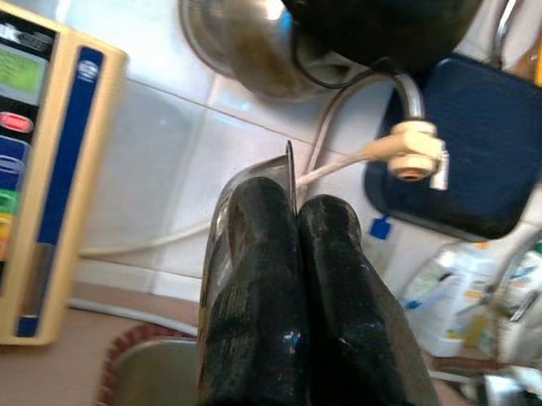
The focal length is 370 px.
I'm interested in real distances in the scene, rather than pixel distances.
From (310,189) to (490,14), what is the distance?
1.301ft

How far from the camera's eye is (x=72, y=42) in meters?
0.267

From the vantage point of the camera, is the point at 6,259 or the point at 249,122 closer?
the point at 6,259

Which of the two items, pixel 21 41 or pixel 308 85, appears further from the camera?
pixel 308 85

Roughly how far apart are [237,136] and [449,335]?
0.484 metres

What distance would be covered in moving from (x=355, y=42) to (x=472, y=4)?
124 mm

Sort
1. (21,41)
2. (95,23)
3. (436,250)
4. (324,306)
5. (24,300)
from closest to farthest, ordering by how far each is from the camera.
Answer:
1. (324,306)
2. (21,41)
3. (24,300)
4. (95,23)
5. (436,250)

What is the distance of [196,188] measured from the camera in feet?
1.623

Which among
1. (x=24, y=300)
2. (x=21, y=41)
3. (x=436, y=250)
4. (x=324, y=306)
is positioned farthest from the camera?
(x=436, y=250)

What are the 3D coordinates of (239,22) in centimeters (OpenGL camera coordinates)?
(-3.3, 19.4, -38.4)

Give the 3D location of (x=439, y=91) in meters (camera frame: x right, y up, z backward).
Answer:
(0.232, 0.154, -0.496)

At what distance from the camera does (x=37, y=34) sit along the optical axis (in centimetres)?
25.7

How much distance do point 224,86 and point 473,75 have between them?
34.6 centimetres

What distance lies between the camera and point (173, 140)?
0.470 metres

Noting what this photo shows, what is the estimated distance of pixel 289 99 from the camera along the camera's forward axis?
438 mm

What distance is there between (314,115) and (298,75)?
125mm

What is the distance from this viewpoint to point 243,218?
3.33 inches

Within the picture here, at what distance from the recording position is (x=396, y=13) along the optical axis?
339mm

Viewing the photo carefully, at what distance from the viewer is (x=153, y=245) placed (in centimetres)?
48.7

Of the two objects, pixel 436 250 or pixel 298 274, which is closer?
pixel 298 274

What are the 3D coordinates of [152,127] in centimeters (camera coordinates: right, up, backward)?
(-15.1, 9.6, -45.7)

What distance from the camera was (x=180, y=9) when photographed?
0.431 metres

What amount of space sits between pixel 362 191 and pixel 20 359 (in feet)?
1.600
